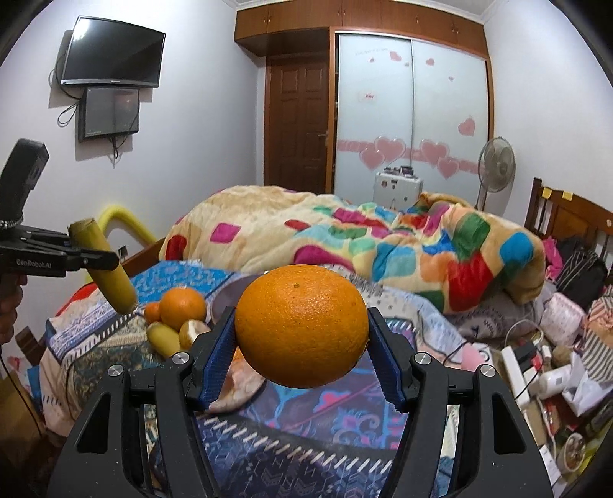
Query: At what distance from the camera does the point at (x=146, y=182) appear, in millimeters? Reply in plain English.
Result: The depth of the point at (x=146, y=182) is 1267 millimeters.
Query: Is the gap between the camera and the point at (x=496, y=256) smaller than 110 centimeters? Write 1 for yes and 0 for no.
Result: 1
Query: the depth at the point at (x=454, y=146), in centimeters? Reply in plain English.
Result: The point at (x=454, y=146) is at a depth of 161.3 centimeters.
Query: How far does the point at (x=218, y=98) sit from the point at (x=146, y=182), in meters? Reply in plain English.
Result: A string stretched from the point at (x=146, y=182) to the point at (x=218, y=98) would measure 1.145 meters.
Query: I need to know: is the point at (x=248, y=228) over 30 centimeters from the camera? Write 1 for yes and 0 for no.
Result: 1
